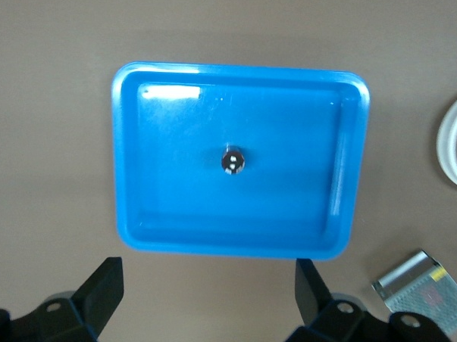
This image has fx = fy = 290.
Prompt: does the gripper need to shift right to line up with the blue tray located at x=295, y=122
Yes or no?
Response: yes

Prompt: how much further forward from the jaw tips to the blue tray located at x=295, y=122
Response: 25.7 centimeters

